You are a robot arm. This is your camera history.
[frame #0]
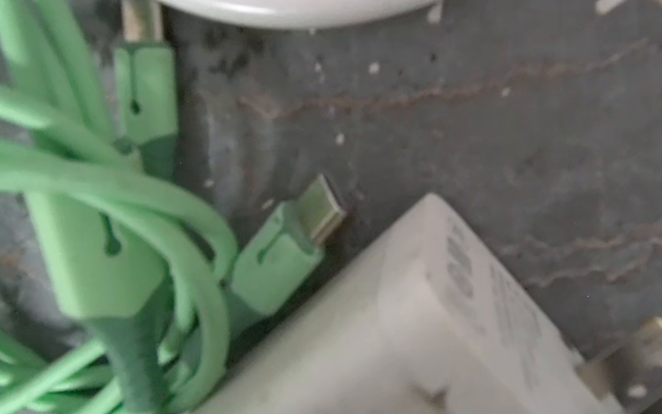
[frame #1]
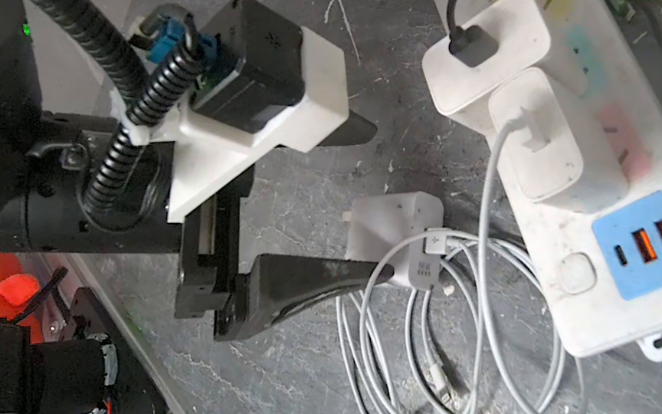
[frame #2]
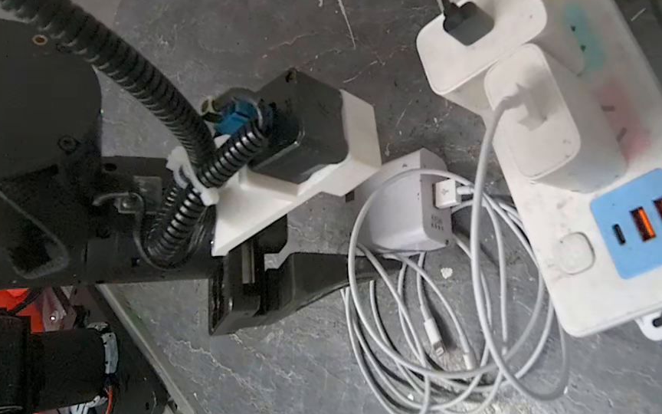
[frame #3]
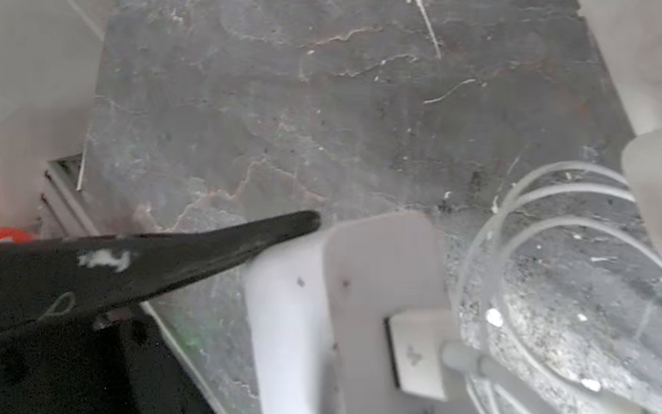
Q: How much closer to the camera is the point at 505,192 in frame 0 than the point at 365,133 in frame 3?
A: 22.0 centimeters.
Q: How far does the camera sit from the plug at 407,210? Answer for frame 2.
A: Roughly 28.5 centimeters.
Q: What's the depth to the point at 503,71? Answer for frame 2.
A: Roughly 18.3 centimeters.
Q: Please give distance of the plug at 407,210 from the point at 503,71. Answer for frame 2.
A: Roughly 11.5 centimeters.
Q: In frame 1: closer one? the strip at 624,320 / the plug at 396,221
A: The strip.
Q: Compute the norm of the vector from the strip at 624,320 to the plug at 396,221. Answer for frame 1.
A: Roughly 12.9 centimeters.
